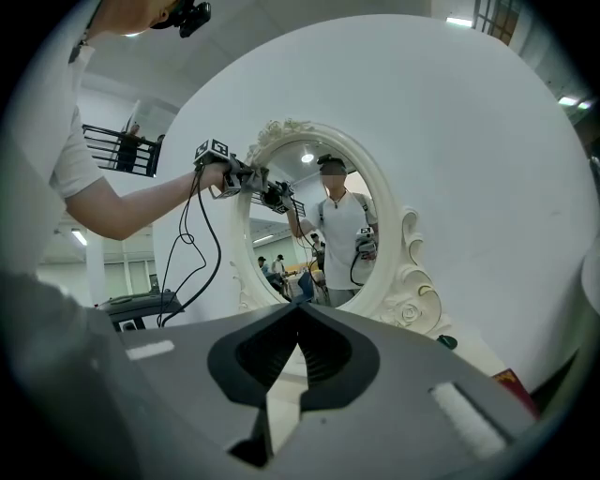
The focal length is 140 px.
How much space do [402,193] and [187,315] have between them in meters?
1.06

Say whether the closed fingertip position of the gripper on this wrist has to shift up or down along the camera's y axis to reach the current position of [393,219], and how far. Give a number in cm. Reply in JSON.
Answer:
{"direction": "up", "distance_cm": 9.0}

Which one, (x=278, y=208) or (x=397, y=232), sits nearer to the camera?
(x=397, y=232)

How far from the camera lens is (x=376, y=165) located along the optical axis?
11.54 inches

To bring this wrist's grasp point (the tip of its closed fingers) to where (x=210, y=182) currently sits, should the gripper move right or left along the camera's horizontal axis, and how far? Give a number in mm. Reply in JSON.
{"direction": "left", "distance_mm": 223}

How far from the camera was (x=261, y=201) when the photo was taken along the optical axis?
52.6cm

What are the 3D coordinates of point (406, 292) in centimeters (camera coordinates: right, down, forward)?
(24.2, 12.7, 26.9)

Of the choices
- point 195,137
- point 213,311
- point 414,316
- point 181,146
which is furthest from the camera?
point 181,146

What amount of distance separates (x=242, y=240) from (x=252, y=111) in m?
0.58

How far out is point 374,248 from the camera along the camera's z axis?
1.089 ft

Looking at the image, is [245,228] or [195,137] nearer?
[245,228]

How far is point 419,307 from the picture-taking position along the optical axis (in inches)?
9.72

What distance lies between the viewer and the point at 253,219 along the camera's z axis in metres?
0.54

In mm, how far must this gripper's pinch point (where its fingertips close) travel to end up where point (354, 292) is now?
321

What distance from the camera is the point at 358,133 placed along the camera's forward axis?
30.9cm

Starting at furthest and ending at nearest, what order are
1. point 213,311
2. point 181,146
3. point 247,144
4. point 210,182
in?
point 181,146
point 213,311
point 247,144
point 210,182

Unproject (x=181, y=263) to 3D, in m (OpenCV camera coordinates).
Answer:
(-0.804, 0.185, 0.787)

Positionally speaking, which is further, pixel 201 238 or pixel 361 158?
pixel 201 238

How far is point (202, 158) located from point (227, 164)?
0.07 m

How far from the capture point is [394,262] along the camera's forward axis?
0.929 ft

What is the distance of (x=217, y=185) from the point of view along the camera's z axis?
338 millimetres

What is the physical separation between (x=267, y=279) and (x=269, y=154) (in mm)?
458

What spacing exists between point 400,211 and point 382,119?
0.828ft

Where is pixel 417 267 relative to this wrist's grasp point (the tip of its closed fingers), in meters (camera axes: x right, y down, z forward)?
(0.267, 0.016, 0.152)

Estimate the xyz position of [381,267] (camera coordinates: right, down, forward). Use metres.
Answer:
(0.189, 0.073, 0.303)

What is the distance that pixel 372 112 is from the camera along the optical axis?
28.9 centimetres

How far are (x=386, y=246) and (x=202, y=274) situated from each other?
2.631 ft
